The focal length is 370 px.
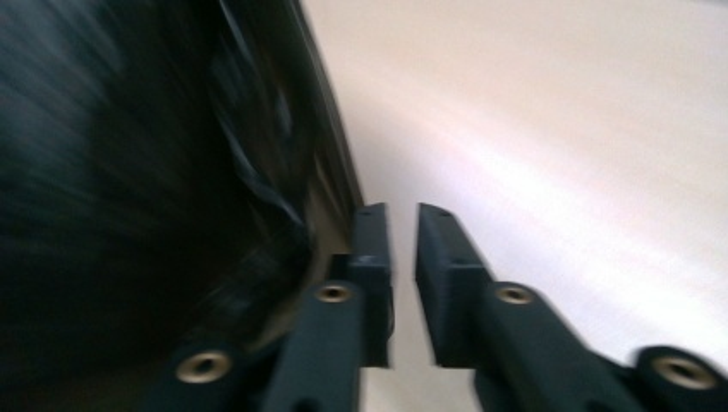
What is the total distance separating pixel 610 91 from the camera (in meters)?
0.272

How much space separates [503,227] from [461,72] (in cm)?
15.8

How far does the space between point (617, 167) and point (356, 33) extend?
28.4 cm

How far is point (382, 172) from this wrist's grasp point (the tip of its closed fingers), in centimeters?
17.0

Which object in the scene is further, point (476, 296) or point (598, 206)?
point (598, 206)

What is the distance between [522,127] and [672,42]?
0.141 meters

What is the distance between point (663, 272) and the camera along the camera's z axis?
0.636ft

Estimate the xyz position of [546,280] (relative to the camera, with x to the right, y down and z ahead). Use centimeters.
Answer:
(10.2, 4.1, 20.6)

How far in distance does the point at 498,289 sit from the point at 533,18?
0.356 m

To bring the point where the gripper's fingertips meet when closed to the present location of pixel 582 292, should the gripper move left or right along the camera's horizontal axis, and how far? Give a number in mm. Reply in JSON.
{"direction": "right", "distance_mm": 108}

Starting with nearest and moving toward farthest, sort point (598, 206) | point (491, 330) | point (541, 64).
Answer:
point (491, 330) < point (598, 206) < point (541, 64)

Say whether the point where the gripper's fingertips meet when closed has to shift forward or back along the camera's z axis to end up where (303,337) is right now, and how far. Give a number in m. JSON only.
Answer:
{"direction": "back", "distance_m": 0.054}

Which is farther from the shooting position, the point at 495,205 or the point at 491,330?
the point at 495,205

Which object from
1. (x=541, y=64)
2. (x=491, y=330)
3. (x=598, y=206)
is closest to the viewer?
(x=491, y=330)

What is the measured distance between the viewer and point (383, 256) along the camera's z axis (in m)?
0.081

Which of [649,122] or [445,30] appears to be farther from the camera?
[445,30]

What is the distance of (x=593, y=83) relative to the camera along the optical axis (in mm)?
280

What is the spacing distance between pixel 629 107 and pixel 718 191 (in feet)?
0.260

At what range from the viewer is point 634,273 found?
197 millimetres

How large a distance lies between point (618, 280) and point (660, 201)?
0.059 m

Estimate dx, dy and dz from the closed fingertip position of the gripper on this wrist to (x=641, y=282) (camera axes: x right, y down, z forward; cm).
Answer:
(13.6, 3.4, 8.1)

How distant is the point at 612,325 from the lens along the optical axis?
0.186 metres

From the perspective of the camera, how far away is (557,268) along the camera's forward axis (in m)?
0.208

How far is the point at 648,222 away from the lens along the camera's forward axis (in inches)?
8.30

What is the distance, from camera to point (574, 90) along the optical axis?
0.281m

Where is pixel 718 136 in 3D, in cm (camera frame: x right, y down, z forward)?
(22.1, -4.3, 23.1)

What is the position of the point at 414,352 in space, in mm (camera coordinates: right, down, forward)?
(28, 80, 202)
